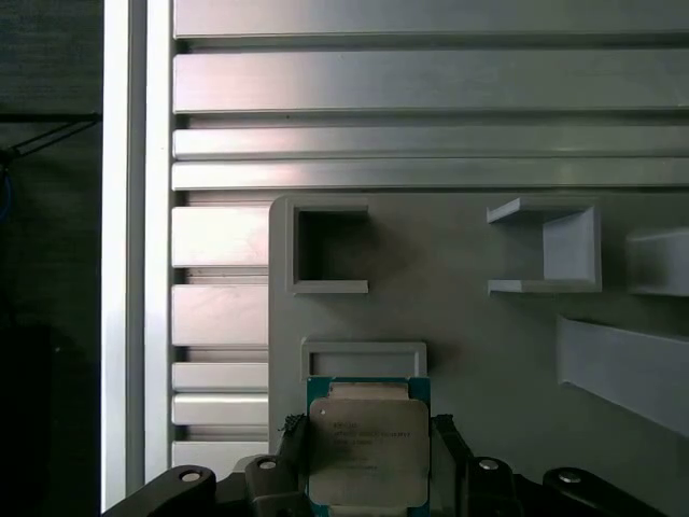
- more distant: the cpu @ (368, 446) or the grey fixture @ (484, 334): the grey fixture
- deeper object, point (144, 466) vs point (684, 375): point (144, 466)
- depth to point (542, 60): 22 cm
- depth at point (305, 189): 22 cm
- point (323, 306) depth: 21 cm
